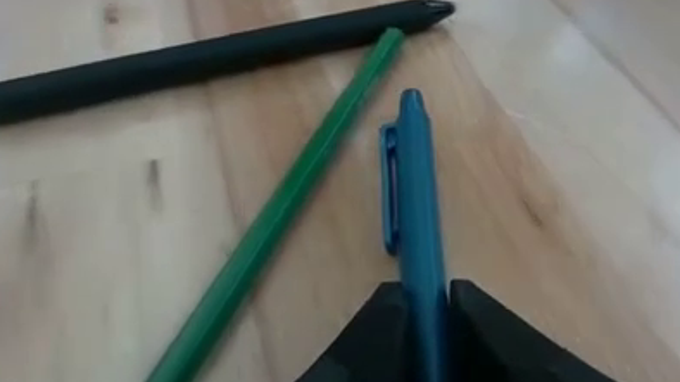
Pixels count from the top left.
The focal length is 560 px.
Q: Gripper needs to go left or right to reach the black pen seen at (25, 99)? Return JSON.
A: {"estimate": "left"}
Q: Left of the end effector or right of it, where's the green pencil? Return JSON.
A: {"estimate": "left"}
Q: How far must the jaws travel forward to reach the level of the black pen seen at (25, 99)? Use mm. A rough figure will do. Return JSON.
A: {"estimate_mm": 32}
Q: What would it take, sideways and vertically, for the arm to point at the blue pen seen at (411, 213)? Use mm. A rough figure will do. Return JSON. Count right and up as positive.
A: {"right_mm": -3, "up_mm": 17}
Q: Compute the distance along the gripper's forward axis from the finger tips to the blue pen seen at (411, 213). Use mm. A rough figure will do. Return JSON.
A: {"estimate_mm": 8}
Q: distance camera the green pencil
Use mm. A rough figure will do. Return JSON.
A: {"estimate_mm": 92}
